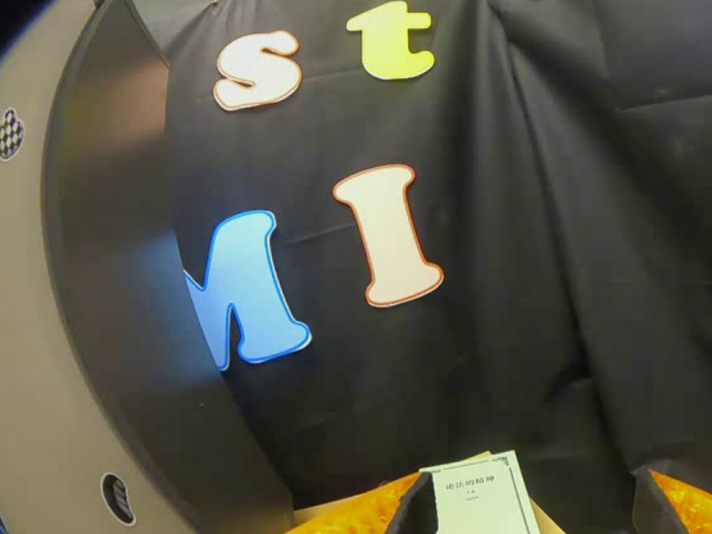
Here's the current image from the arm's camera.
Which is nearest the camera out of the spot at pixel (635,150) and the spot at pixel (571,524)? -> spot at pixel (635,150)
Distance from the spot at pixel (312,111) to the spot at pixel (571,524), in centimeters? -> 134.9
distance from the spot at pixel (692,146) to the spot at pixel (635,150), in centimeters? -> 11.1
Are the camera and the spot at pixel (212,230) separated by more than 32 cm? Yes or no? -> yes
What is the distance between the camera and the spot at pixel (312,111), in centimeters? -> 83.4
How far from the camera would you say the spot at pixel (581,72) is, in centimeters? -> 63.4
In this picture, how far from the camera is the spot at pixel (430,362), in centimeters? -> 86.1
